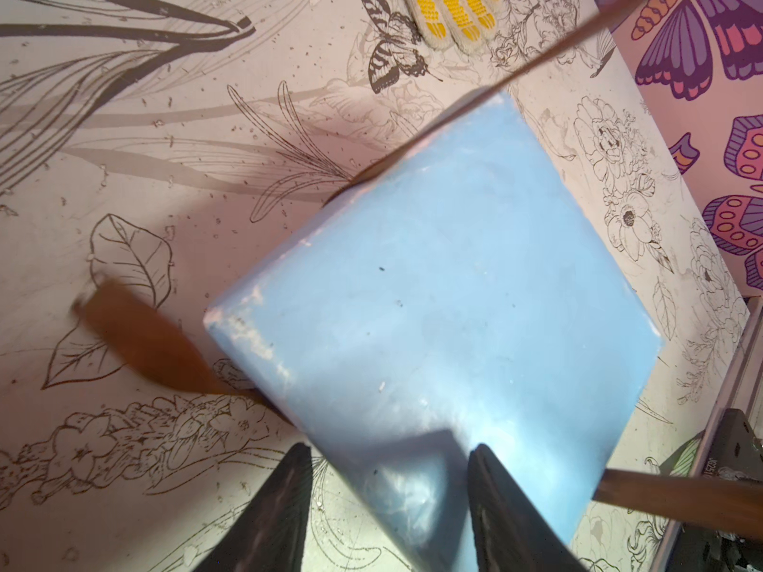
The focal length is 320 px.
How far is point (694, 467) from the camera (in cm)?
28.5
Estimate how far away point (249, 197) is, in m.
0.166
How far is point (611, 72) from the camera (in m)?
0.393
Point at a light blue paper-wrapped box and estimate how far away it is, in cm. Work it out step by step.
Location: (443, 322)
Edge pixels: (341, 195), (593, 490)
Span in the image = √((593 − 341)² + (490 − 195)²) = 388 px
Physical span ≈ 13.0 cm
Depth = focal length × physical span / span in the image = 320 × 13.0 / 388 = 10.7 cm
